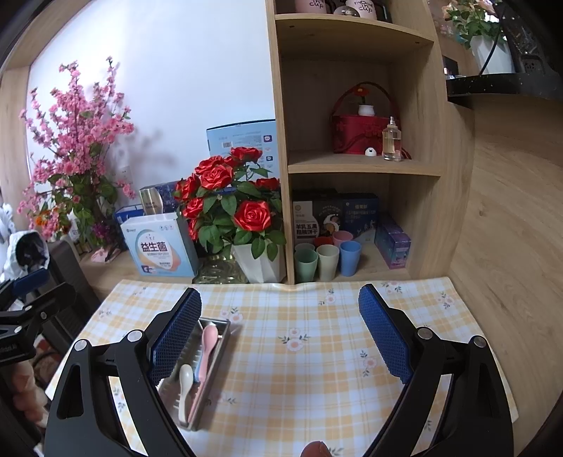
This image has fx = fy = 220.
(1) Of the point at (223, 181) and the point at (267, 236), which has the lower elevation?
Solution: the point at (267, 236)
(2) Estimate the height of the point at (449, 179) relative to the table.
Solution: ~33.0 cm
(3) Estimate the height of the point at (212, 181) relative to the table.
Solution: ~34.8 cm
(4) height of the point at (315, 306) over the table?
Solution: ~0.0 cm
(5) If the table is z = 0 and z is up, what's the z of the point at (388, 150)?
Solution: ~38.1 cm
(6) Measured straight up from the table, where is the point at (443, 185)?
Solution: ~31.0 cm
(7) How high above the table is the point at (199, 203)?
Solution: ~29.7 cm
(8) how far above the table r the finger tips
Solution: ~34.3 cm
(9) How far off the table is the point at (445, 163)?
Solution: ~37.1 cm
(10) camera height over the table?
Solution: ~43.4 cm
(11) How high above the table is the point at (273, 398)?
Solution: ~0.0 cm
